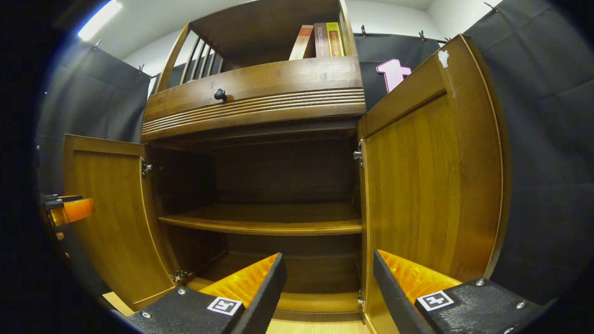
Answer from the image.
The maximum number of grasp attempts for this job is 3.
### Checking: how far is the inner shelf located at (x=270, y=221) from point (x=249, y=270) (centimeters)? Use a full sentence.
A string stretched from the inner shelf located at (x=270, y=221) to point (x=249, y=270) would measure 37cm.

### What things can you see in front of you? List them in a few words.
Wooden cabinet, books, black curtains, gripper fingers, ceiling light

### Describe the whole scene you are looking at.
A brown wooden cabinet stands in front of you with its two lower doors swung open, showing empty shelving inside. Above the doors is a drawer with a dark knob, and a few books stand in the open space on top. Black curtains hang around the cabinet, and your gripper fingers with orange parts reach in from the bottom of the view.

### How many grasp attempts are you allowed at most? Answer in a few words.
3 attempts

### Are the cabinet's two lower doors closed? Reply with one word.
No

